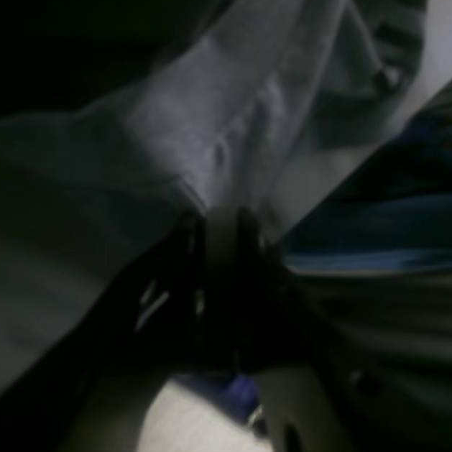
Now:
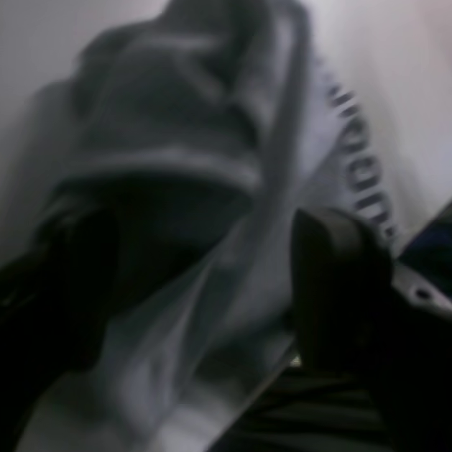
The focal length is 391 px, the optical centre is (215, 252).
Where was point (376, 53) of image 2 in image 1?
out of view
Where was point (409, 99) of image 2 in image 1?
out of view
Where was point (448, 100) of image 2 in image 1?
out of view
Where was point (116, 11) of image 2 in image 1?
out of view
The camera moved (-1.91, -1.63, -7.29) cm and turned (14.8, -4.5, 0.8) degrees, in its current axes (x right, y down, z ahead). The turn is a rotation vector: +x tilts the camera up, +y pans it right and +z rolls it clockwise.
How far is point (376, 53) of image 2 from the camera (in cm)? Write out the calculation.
In image 1: out of view, so can't triangulate
Depth by eye ≈ 42.9 cm
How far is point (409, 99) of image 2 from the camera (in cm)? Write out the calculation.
In image 1: out of view, so can't triangulate
Depth by eye ≈ 45.5 cm
